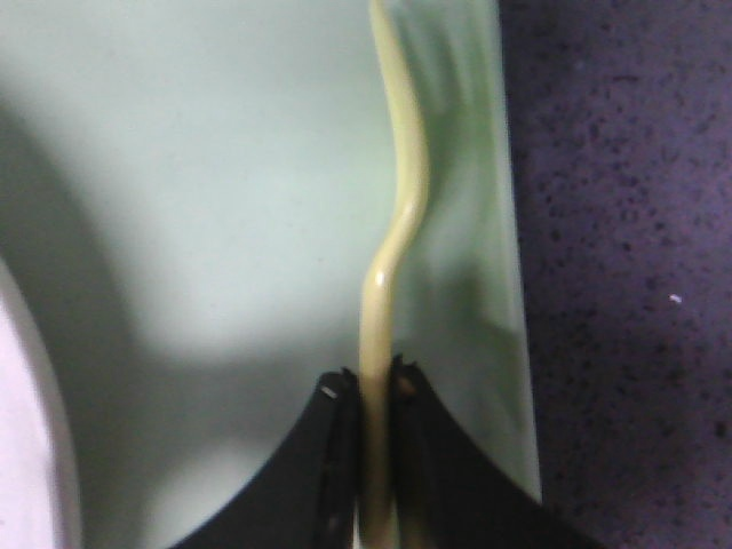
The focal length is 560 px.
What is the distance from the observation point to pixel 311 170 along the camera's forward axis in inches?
5.14

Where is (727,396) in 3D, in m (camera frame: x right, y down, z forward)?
(0.085, 0.031, 0.132)

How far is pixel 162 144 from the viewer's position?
132 millimetres

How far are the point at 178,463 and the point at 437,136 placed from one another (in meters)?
0.097

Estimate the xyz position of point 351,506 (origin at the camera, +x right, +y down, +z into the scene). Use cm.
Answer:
(-0.2, 4.4, 10.1)

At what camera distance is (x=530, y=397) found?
13.2 cm

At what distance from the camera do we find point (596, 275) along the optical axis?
5.21 inches

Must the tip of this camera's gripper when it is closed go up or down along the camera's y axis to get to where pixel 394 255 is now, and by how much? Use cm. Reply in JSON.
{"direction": "up", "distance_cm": 3.3}

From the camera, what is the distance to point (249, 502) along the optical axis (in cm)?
7.1

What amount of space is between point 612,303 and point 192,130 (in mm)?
106

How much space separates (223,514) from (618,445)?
0.329 ft

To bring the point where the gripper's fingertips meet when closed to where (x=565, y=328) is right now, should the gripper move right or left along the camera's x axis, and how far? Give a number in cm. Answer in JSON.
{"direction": "right", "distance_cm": 4.5}

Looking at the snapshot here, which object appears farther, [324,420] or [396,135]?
[396,135]

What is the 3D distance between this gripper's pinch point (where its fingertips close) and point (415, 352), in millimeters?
20

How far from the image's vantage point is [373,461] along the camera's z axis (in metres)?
0.108

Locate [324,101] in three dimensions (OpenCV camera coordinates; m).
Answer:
(-0.009, -0.037, 0.130)

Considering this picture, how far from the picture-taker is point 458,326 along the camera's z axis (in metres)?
0.130

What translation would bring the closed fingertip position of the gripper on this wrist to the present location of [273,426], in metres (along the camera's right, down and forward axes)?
(-0.024, 0.006, 0.015)

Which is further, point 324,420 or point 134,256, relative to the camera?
point 134,256

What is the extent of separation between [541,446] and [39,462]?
4.19 inches

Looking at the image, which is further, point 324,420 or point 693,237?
point 693,237

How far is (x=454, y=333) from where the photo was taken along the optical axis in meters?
0.130

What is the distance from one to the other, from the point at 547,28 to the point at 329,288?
7.9 centimetres

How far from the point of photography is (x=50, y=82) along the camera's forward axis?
132mm
